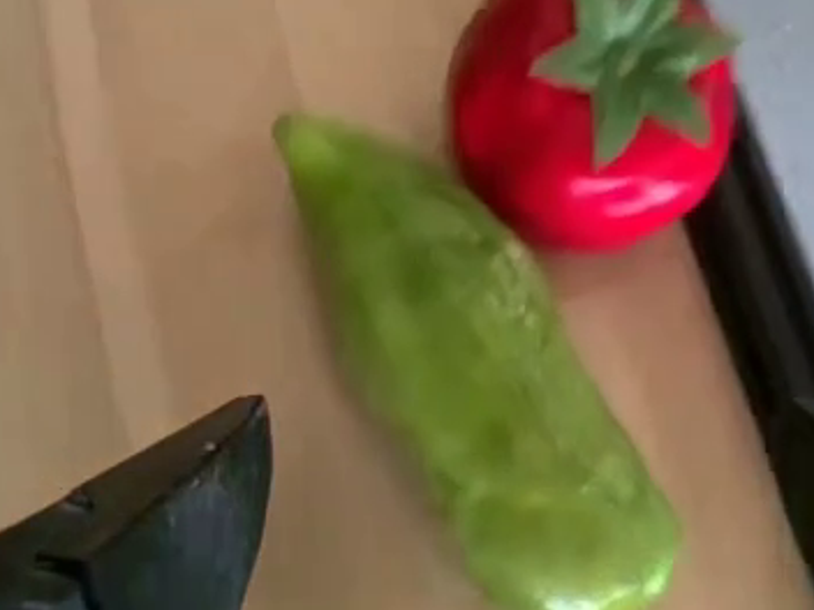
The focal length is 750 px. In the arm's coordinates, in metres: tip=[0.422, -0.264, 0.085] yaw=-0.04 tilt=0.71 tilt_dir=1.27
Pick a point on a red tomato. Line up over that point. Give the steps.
Red tomato: at (581, 206)
Where the gripper would land: (451, 476)
Gap right in the image ≈ 0.027 m
Gap up in the image ≈ 0.058 m
Image right, in the arm's axes = (cos(yaw), sin(yaw)) = (cos(-0.04), sin(-0.04)) = (0.999, -0.040)
Image up, in the arm's axes = (-sin(yaw), cos(yaw)) = (0.040, 0.999)
Move = gap right × image right + gap up × image up = 0.027 × (0.999, -0.040) + 0.058 × (0.040, 0.999) = (0.029, 0.057) m
Target = tip + move = (0.422, -0.264) + (0.029, 0.057) = (0.451, -0.207) m
Distance to move = √(0.029² + 0.057²) = 0.064 m
Lined up before the move (within 0.02 m)? 0.064 ≥ 0.02, so no
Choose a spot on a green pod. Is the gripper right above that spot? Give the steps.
Green pod: at (459, 356)
Where the gripper would land: (451, 476)
Gap right in the image ≈ 0.000 m
Gap up in the image ≈ 0.023 m
Image right, in the arm's axes = (cos(yaw), sin(yaw)) = (cos(-0.04), sin(-0.04)) = (0.999, -0.040)
Image up, in the arm's axes = (-sin(yaw), cos(yaw)) = (0.040, 0.999)
Move = gap right × image right + gap up × image up = 0.000 × (0.999, -0.040) + 0.023 × (0.040, 0.999) = (0.001, 0.023) m
Target = tip + move = (0.422, -0.264) + (0.001, 0.023) = (0.423, -0.241) m
Distance to move = √(0.001² + 0.023²) = 0.023 m
Lined up (within 0.02 m)? 0.023 ≥ 0.02, so no
